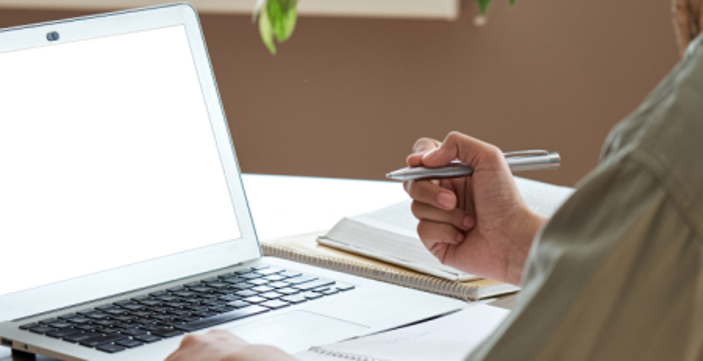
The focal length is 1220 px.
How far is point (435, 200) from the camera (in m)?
0.925
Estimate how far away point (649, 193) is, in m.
0.527
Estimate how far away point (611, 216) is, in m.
0.534
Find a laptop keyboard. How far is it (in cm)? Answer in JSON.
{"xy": [188, 307], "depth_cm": 85.5}
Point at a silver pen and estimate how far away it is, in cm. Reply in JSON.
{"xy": [466, 169], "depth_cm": 92.3}
